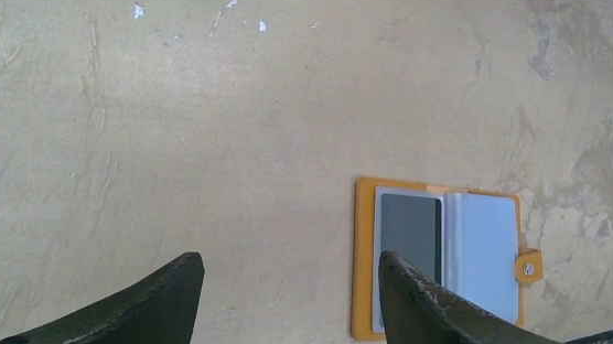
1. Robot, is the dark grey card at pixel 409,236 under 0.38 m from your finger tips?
yes
